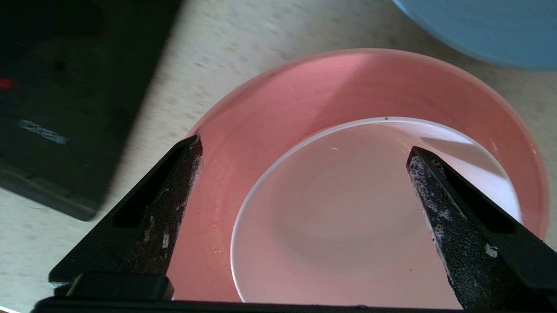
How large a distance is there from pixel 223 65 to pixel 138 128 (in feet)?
0.205

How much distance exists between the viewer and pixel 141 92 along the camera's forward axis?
0.159 metres

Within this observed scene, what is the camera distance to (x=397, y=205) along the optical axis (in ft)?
0.597

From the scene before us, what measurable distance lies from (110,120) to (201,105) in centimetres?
5.4

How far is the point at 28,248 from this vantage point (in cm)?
18.8

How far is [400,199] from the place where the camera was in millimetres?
180

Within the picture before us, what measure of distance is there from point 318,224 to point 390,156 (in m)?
0.062

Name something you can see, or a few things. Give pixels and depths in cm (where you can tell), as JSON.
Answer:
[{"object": "large salmon-pink plate", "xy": [278, 104]}, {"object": "smaller pale pink plate", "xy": [339, 213], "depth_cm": 18.5}]

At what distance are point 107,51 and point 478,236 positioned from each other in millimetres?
184

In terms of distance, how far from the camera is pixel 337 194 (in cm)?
18.1

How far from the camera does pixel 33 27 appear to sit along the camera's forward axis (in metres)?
0.147

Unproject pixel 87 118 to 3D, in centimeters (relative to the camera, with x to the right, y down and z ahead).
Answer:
(-11.1, -2.4, 16.2)

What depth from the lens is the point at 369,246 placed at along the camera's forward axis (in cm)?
18.7

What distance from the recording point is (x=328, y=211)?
0.184 meters

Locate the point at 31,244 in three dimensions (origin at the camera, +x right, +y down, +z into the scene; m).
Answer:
(-0.166, 0.057, 0.187)
